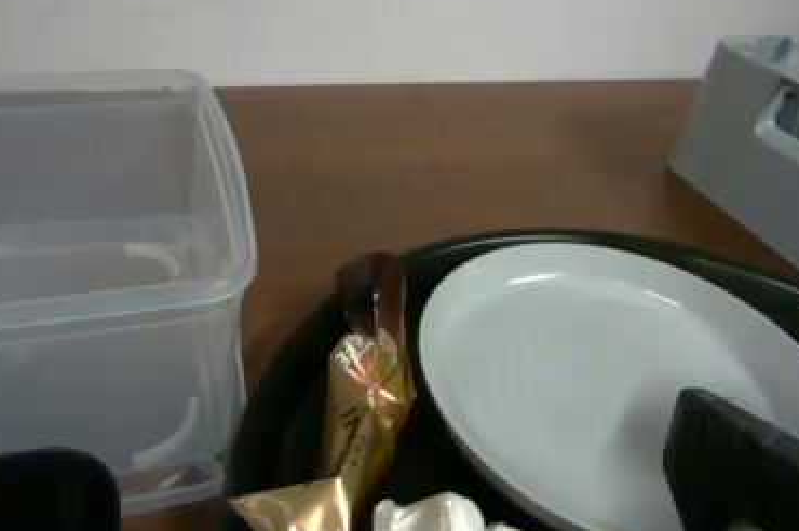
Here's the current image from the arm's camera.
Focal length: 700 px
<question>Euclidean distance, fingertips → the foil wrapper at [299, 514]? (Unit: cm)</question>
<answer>16.1</answer>
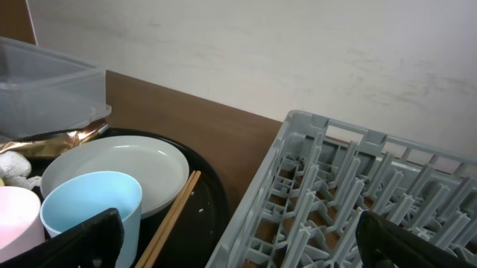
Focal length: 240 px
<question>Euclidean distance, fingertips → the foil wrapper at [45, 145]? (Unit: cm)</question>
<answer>39.0</answer>
